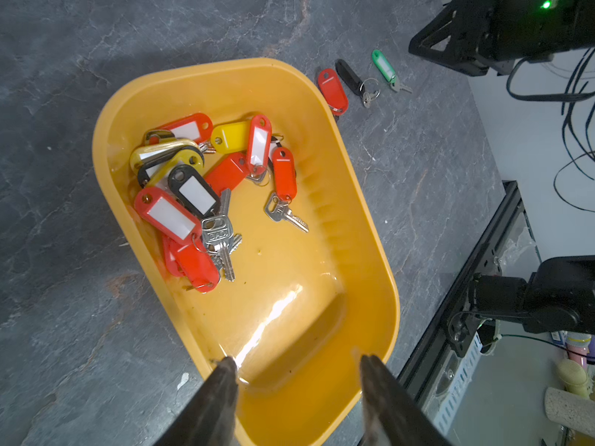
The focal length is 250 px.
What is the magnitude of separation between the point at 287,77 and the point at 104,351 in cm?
22.1

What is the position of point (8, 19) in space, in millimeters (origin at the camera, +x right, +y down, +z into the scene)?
(-182, -120, 159)

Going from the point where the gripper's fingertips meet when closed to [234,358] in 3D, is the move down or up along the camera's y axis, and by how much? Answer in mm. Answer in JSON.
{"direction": "down", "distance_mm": 54}

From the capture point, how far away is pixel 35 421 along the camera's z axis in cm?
14.8

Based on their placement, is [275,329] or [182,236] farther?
[275,329]

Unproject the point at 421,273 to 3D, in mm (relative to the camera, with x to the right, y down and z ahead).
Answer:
(177, 68, 354)

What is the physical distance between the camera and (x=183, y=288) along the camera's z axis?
0.190 meters

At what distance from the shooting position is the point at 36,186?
0.158m

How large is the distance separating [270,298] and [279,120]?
0.154m

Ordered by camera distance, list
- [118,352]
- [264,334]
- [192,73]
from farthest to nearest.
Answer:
[264,334]
[118,352]
[192,73]

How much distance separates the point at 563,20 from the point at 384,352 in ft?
1.042

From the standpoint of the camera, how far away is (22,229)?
0.153 meters

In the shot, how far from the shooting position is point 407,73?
38.3 cm

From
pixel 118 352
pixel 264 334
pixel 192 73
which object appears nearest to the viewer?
pixel 192 73

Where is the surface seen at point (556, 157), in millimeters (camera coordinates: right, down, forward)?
(504, -120, 482)

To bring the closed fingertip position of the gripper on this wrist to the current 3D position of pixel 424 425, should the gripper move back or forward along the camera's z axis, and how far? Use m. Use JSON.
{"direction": "back", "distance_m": 0.034}

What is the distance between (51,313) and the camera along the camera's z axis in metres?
0.156

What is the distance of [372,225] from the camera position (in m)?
0.215

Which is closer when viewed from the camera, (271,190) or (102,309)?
(102,309)

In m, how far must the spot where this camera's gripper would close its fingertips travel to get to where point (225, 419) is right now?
0.029

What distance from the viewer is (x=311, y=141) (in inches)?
8.85

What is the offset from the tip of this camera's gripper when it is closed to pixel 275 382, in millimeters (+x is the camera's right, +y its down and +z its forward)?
(-20, 83, 129)

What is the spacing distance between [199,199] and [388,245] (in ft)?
0.784

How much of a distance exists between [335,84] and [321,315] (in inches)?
9.35

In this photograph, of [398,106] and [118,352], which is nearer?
[118,352]

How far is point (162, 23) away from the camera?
0.675 ft

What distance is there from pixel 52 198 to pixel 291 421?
222mm
